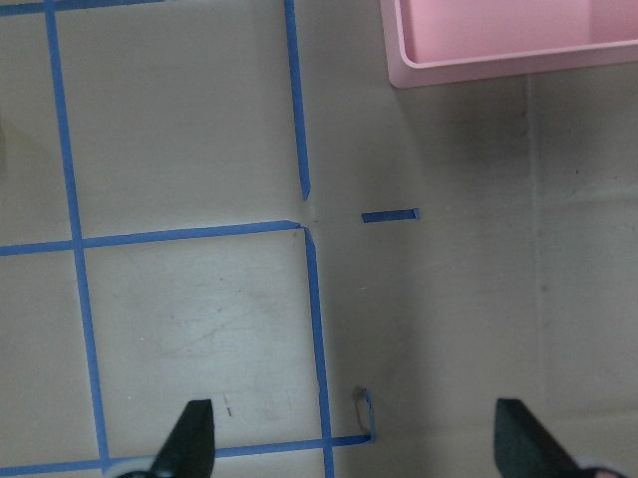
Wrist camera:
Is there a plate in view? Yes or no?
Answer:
no
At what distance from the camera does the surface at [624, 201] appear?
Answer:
19.3 inches
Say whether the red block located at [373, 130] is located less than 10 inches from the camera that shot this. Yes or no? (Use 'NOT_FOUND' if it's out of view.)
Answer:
NOT_FOUND
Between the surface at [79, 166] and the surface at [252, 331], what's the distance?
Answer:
9.7 inches
